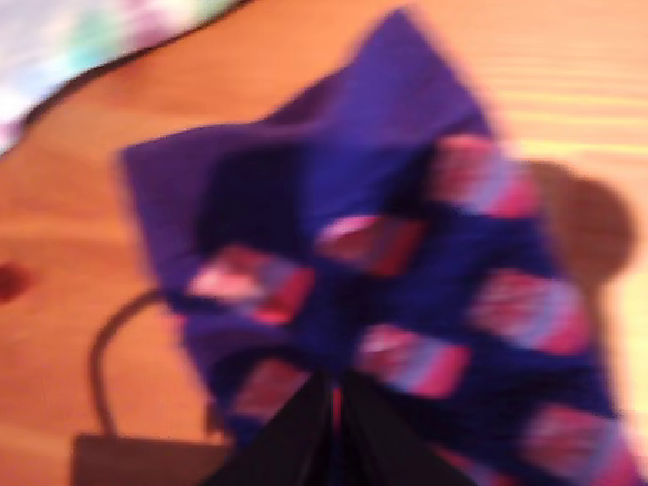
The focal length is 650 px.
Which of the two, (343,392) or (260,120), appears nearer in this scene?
(343,392)

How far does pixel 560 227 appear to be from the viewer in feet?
0.48

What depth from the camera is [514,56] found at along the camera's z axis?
0.15 metres

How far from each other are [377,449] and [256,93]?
0.351 ft

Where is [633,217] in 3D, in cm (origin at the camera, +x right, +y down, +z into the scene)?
(6.8, -0.6, 14.4)

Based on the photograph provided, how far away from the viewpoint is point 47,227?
18.7 centimetres

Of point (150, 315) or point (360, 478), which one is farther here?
point (150, 315)

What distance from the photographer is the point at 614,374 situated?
14.3cm

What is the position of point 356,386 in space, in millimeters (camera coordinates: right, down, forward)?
(6, 27, 120)

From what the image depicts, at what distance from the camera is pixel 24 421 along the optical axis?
18.5cm

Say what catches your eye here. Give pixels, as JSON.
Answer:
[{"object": "navy sock", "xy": [430, 267]}]

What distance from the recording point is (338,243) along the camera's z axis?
0.14 metres

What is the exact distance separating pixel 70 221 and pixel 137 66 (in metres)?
0.05

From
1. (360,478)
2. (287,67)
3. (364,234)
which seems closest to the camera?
(360,478)

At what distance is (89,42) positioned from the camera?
177mm

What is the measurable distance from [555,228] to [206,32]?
10.4 cm

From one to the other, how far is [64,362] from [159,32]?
0.10m

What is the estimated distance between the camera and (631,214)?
14.4cm
